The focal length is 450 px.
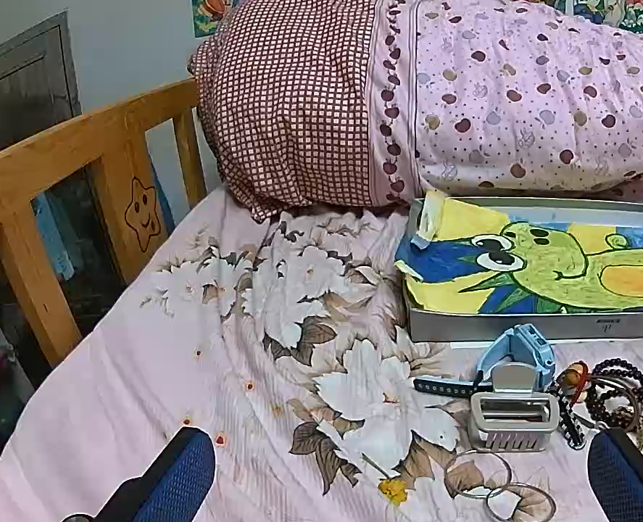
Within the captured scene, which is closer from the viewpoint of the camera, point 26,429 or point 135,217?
point 26,429

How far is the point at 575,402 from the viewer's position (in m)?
0.288

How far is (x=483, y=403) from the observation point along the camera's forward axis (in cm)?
28.3

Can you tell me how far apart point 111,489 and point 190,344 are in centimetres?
15.5

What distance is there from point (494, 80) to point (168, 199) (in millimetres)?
1164

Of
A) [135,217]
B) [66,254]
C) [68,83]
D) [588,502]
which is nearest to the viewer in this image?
[588,502]

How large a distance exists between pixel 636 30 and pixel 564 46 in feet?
2.781

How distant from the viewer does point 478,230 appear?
1.774 ft

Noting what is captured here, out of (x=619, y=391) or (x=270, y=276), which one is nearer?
(x=619, y=391)

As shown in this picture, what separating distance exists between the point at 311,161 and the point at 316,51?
6.31 inches

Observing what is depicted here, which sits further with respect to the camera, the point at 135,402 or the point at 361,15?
the point at 361,15

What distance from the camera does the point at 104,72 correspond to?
1228 millimetres

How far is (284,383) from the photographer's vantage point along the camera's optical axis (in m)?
0.344

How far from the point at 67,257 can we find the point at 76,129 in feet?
4.492

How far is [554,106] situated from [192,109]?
0.586 meters

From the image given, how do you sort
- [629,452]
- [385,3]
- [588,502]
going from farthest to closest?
[385,3]
[588,502]
[629,452]

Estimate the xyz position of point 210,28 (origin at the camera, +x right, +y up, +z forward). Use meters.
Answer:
(-0.344, 0.675, 1.149)

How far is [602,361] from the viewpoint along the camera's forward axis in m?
0.318

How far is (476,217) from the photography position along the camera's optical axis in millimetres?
551

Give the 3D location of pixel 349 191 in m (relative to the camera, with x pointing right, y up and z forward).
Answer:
(0.037, 0.096, 0.604)

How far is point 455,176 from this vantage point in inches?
21.41

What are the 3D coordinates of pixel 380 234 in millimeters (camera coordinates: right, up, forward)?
(75, 34, 572)

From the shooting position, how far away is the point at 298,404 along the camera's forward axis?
0.323m
